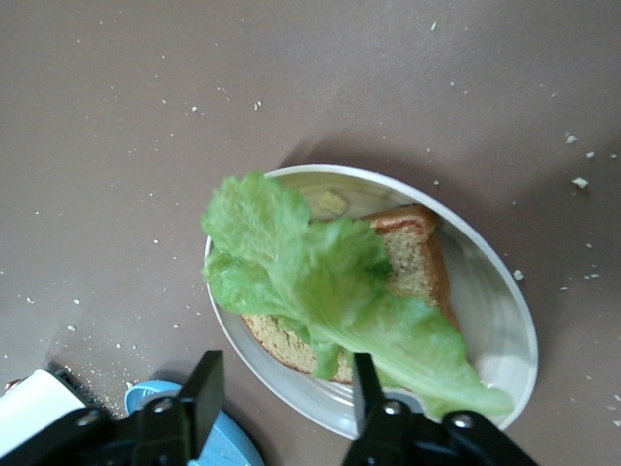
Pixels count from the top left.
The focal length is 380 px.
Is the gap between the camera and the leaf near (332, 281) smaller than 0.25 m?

yep

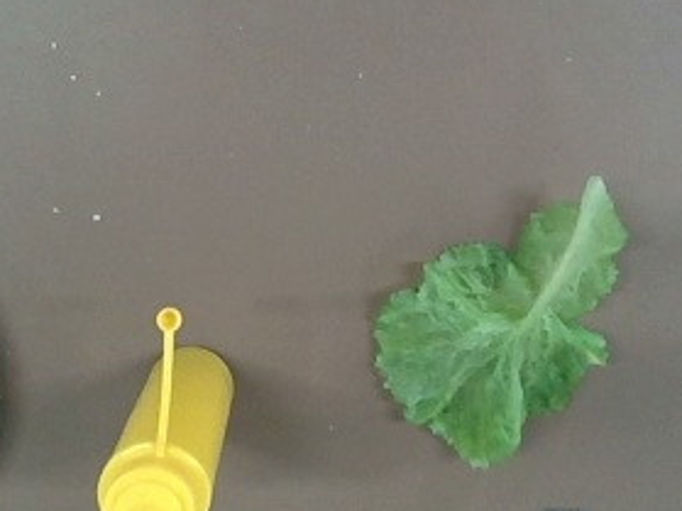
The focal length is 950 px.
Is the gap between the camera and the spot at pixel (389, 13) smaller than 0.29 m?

nope

